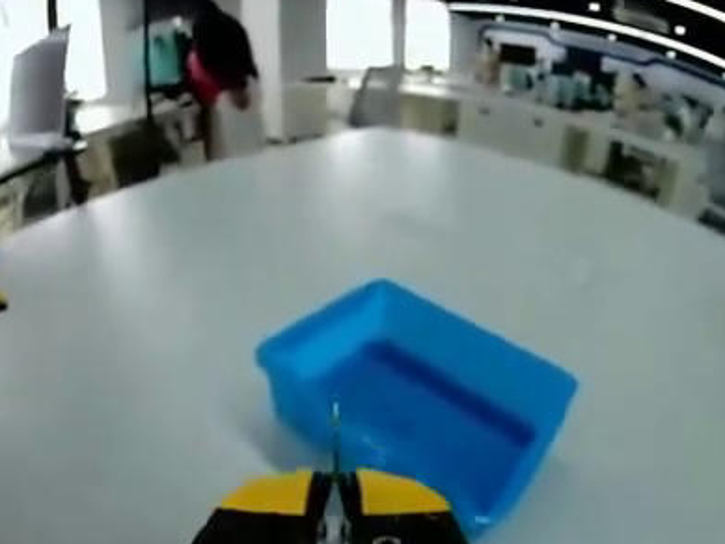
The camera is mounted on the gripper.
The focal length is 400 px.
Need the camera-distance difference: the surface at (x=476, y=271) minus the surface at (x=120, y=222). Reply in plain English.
Around -3.2 inches, I think.
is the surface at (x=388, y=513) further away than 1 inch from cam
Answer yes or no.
Yes.
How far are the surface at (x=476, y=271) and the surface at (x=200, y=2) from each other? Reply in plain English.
Estimated: 66.4 inches.
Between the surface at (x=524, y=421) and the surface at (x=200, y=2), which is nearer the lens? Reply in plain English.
The surface at (x=524, y=421).
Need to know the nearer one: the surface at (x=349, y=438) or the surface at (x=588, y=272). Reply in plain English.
That's the surface at (x=349, y=438).
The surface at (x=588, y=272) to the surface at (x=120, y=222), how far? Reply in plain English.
The distance is about 26.0 inches.
